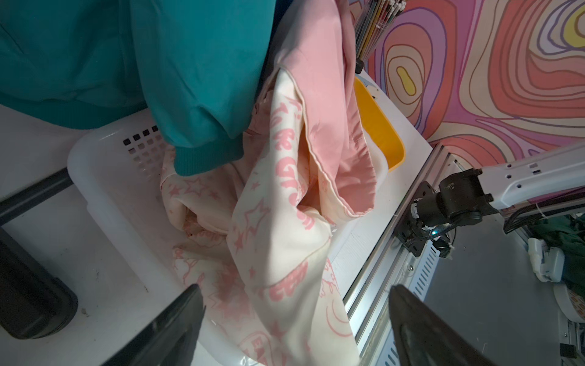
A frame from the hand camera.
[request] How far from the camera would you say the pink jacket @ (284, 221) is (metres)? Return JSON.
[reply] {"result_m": 0.104}
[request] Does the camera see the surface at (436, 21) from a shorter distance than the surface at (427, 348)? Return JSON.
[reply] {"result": false}
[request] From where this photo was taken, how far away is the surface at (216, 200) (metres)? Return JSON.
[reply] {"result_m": 0.218}
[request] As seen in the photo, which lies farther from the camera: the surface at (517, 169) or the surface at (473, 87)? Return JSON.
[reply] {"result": "surface at (473, 87)"}
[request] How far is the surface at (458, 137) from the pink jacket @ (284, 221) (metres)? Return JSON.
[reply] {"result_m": 0.738}
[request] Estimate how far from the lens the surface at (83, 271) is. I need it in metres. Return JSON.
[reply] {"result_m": 0.235}
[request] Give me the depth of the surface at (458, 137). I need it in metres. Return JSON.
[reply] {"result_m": 0.621}
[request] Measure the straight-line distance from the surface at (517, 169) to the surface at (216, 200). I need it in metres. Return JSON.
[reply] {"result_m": 0.449}
